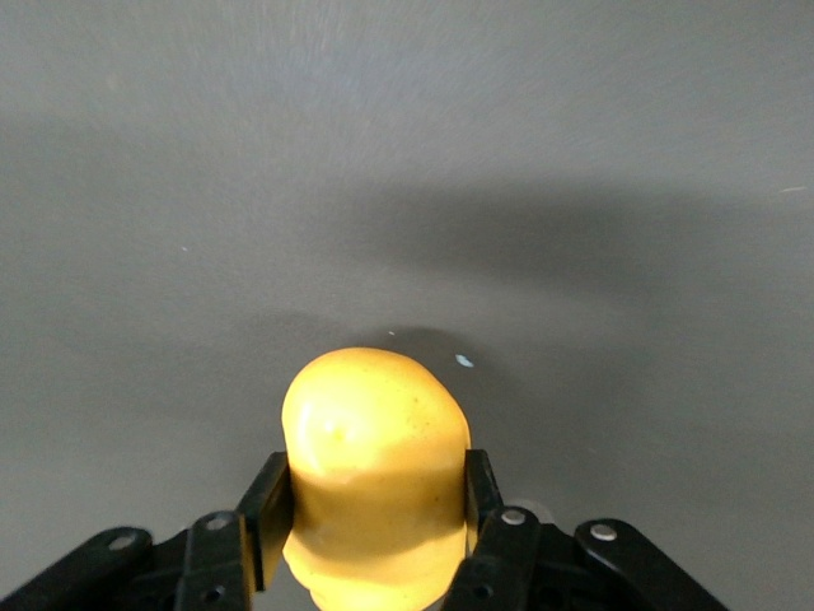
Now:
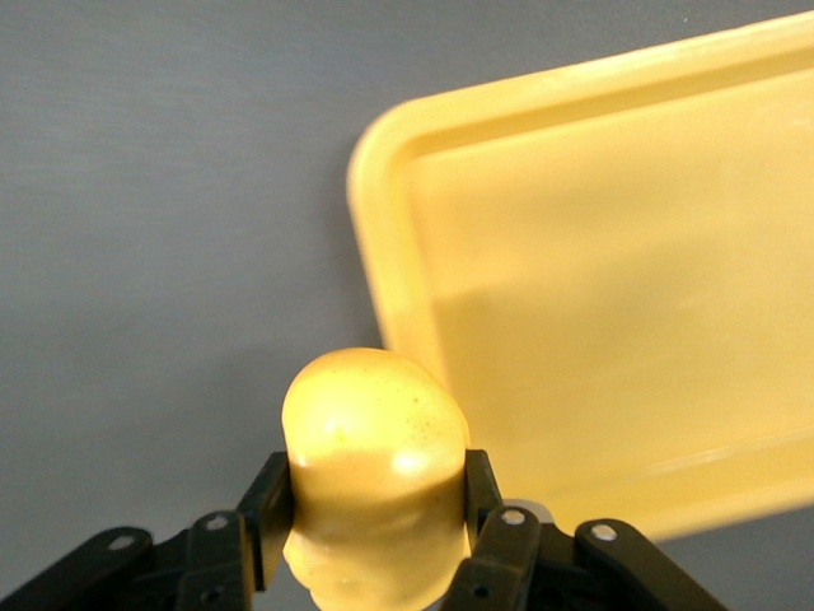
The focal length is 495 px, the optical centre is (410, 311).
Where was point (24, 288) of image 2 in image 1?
[649, 328]
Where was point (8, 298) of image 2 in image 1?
[619, 332]
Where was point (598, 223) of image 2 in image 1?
out of view
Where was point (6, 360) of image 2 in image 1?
[557, 399]
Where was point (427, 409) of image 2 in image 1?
moved
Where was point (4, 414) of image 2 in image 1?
[505, 454]
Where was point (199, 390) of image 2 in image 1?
[751, 516]
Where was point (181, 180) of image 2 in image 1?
out of view
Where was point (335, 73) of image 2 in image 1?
out of view
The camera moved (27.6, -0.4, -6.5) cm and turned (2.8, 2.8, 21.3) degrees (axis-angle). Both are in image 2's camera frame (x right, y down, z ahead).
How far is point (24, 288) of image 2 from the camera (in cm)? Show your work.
Same point in image 1: (649, 328)
Lens distortion: small
Without the rotation = (649, 328) rotated by (-2.8, -2.8, -21.3) degrees = (615, 269)
Shift in x = 615 − 24 = 591 px
Pixels from centre = 615 − 410 = 205 px
Depth = (focal length × move right − pixels from centre × move ahead) / shift = (495 × 27.6 − 205 × (-6.5)) / 591 = (13662 − (-1332.5)) / 591 = 14994.5 / 591 = 25.4 cm
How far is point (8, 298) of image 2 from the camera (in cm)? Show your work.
Same point in image 1: (619, 332)
Lens distortion: small
Without the rotation = (619, 332) rotated by (-2.8, -2.8, -21.3) degrees = (589, 284)
Shift in x = 589 − 8 = 581 px
Pixels from centre = 589 − 410 = 179 px
Depth = (focal length × move right − pixels from centre × move ahead) / shift = (495 × 27.6 − 179 × (-6.5)) / 581 = (13662 − (-1163.5)) / 581 = 14825.5 / 581 = 25.5 cm
